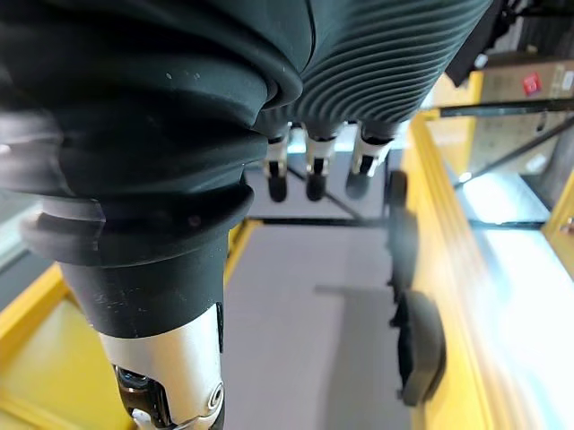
distance from camera to the point at x=321, y=75? Round it. Answer in a sentence. Along the camera's viewing axis, the point at x=321, y=75 is 0.08 m out.
Please tell me the depth of the point at x=444, y=22 as seen from the camera. Round it. Answer in a sentence. In camera coordinates, the point at x=444, y=22 has a depth of 0.07 m.
Tell me which of the point at x=275, y=63 and the point at x=371, y=128 sits nearer to the lens. Answer in a sentence. Between the point at x=371, y=128 and the point at x=275, y=63, the nearer to the camera turns out to be the point at x=275, y=63.
What's the range from the camera to the point at x=364, y=152? Round it. Answer in a sentence. Measured from the camera, the point at x=364, y=152 is 0.17 m away.
